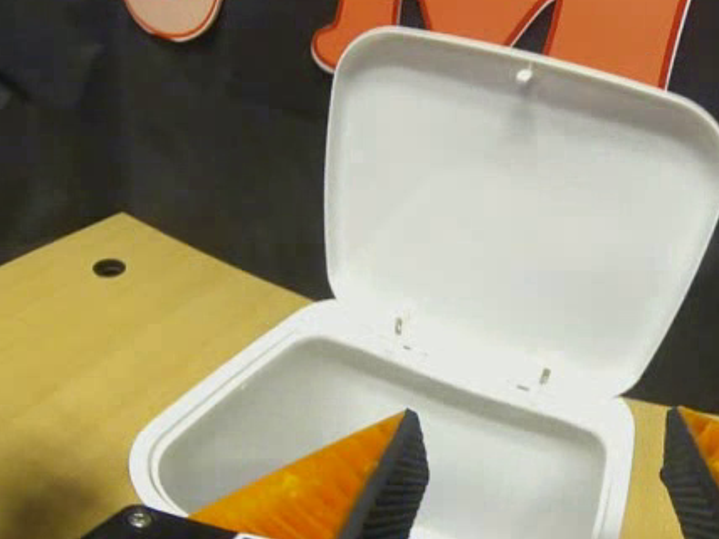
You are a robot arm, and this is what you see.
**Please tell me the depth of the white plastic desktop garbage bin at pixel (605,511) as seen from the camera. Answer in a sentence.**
Relative to the camera, the white plastic desktop garbage bin at pixel (605,511) sits at a depth of 7.6 inches.

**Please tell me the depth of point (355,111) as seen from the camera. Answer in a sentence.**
Relative to the camera, point (355,111) sits at a depth of 9.5 inches.

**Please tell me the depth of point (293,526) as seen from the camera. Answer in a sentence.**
Relative to the camera, point (293,526) sits at a depth of 3.9 inches.

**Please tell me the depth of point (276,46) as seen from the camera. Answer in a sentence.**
Relative to the camera, point (276,46) sits at a depth of 19.1 inches.

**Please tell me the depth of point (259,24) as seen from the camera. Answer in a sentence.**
Relative to the camera, point (259,24) sits at a depth of 18.9 inches.

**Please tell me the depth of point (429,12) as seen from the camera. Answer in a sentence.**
Relative to the camera, point (429,12) sits at a depth of 14.5 inches.

